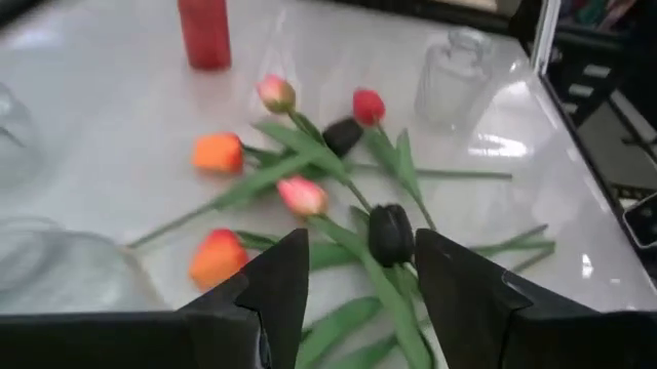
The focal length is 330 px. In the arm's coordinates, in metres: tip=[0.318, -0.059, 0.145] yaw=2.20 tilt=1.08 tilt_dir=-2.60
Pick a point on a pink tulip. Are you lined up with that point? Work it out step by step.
Pink tulip: pixel (302, 194)
Spot straight below the gripper: (311, 356)
Error right in the picture ≈ -0.015 m
Error up in the picture ≈ 0.115 m
Picture right, in the arm's axes = (cos(yaw), sin(yaw)) = (cos(2.20), sin(2.20)) = (-0.589, 0.808)
Picture up, in the arm's axes = (-sin(yaw), cos(yaw)) = (-0.808, -0.589)
Move = error right × picture right + error up × picture up = -0.015 × (-0.589, 0.808) + 0.115 × (-0.808, -0.589) = (-0.084, -0.080) m
Goal = tip + move = (0.318, -0.059) + (-0.084, -0.080) = (0.234, -0.139) m
Length of the move = √((-0.084)² + (-0.080)²) = 0.116 m
Lined up (within 0.02 m)? 0.116 ≥ 0.02, so no
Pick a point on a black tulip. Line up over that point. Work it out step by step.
Black tulip: pixel (391, 242)
Spot straight below the gripper: (311, 356)
Error right in the picture ≈ 0.051 m
Error up in the picture ≈ 0.070 m
Picture right, in the arm's axes = (cos(yaw), sin(yaw)) = (cos(2.20), sin(2.20)) = (-0.589, 0.808)
Picture up, in the arm's axes = (-sin(yaw), cos(yaw)) = (-0.808, -0.589)
Move = error right × picture right + error up × picture up = 0.051 × (-0.589, 0.808) + 0.070 × (-0.808, -0.589) = (-0.087, 0.000) m
Goal = tip + move = (0.318, -0.059) + (-0.087, 0.000) = (0.231, -0.059) m
Length of the move = √((-0.087)² + 0.000²) = 0.087 m
Already lined up (within 0.02 m)? 0.087 ≥ 0.02, so no
